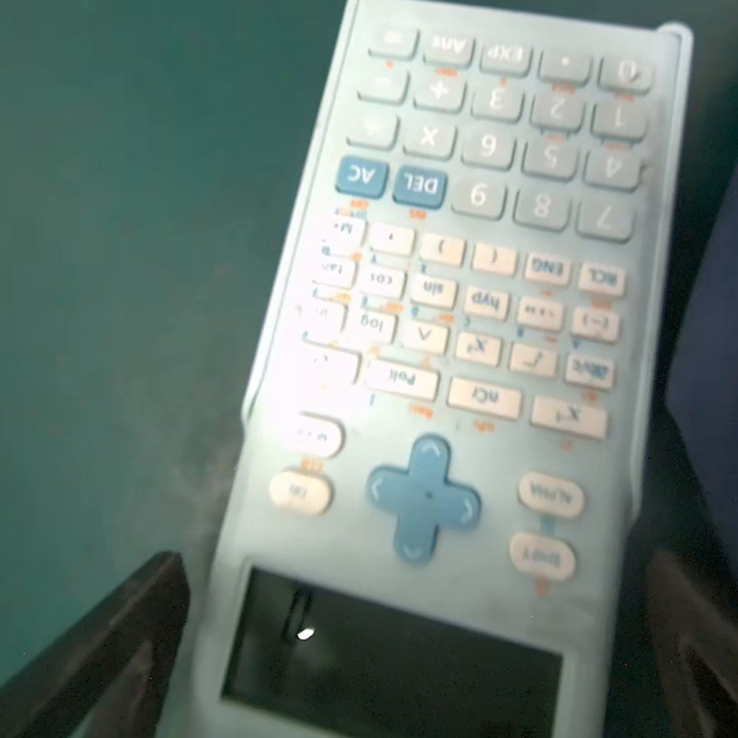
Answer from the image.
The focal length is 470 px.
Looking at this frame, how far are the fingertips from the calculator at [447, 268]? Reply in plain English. Estimated at 6.2 cm.
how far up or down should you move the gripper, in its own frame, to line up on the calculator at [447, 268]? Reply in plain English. Go 5.2 cm up.
